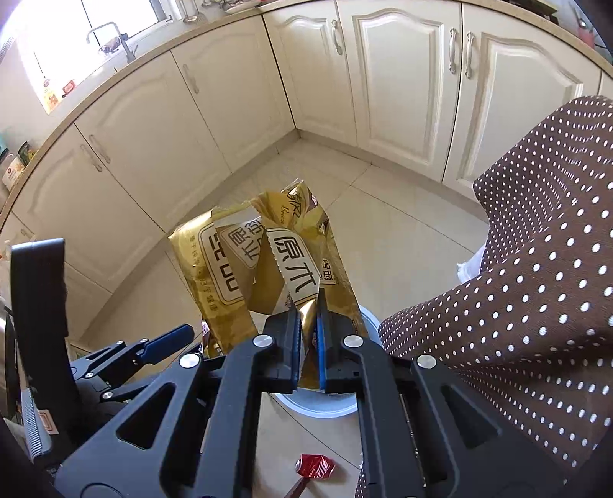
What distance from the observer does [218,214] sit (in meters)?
0.101

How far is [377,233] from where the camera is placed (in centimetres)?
85.1

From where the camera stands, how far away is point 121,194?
70.8 centimetres

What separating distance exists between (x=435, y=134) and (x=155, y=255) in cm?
127.9

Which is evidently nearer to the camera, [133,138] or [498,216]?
[498,216]

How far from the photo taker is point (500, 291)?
0.343 ft

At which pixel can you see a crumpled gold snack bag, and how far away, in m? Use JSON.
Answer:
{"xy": [264, 261], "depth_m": 0.106}

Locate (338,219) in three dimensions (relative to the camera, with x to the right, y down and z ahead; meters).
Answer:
(0.117, -0.065, 0.925)

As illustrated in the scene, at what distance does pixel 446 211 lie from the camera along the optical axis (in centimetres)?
83.5

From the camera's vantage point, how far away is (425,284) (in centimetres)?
70.4

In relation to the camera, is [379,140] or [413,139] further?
[379,140]

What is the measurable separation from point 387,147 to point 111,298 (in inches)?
57.70

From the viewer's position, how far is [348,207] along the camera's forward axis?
37.28 inches

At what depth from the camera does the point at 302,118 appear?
112.7cm

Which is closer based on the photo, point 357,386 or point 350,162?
point 357,386

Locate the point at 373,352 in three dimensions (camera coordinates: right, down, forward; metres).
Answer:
(0.022, 0.039, 0.070)

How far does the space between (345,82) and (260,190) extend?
0.631 m

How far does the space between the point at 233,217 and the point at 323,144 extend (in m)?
1.220
